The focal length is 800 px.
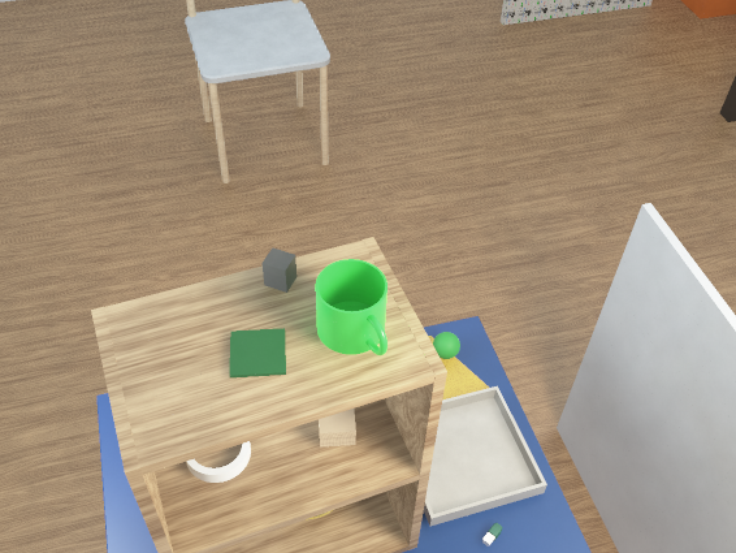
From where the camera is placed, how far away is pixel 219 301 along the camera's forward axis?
106.4cm

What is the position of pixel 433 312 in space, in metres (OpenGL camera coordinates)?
(0.211, -0.117, -2.554)

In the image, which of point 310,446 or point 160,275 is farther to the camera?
point 160,275

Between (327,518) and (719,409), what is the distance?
2.513ft

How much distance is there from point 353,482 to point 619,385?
0.931 metres

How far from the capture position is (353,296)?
105.7 cm

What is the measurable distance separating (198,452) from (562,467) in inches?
59.35

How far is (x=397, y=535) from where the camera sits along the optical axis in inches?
54.51

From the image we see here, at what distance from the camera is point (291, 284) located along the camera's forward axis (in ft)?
3.560

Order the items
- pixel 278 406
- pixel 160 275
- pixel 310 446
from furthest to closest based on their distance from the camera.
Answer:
pixel 160 275
pixel 310 446
pixel 278 406

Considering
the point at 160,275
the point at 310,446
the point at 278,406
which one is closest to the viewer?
the point at 278,406

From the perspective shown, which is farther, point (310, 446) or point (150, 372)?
point (310, 446)

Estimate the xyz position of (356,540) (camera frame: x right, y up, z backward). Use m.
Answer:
(-0.019, -0.458, -1.376)

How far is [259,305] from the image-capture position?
106.1 cm

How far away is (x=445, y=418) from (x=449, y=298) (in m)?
1.061

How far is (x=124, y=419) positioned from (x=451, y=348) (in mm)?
826

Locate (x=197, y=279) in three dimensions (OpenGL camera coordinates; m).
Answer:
(-0.564, -0.009, -2.625)

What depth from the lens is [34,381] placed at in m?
2.339

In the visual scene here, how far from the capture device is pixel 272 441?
1.213 meters

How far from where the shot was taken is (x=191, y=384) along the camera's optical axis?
97.4 cm

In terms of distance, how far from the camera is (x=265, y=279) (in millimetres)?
1073

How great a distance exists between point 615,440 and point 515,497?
604mm
